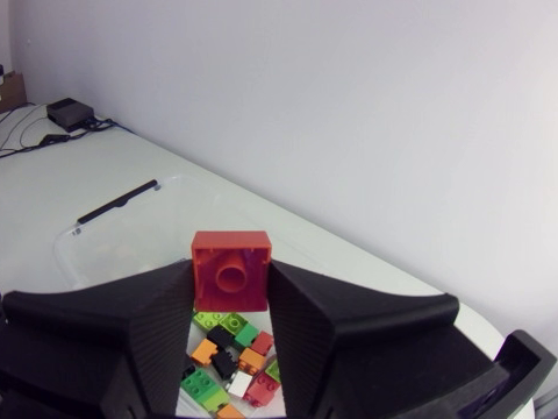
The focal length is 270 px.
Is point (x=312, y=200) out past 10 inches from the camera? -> Yes.
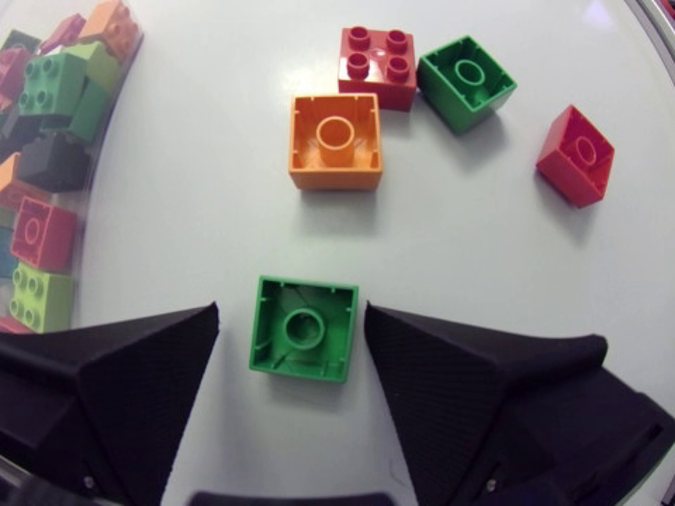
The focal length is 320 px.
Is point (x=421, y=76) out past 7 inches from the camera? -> No.
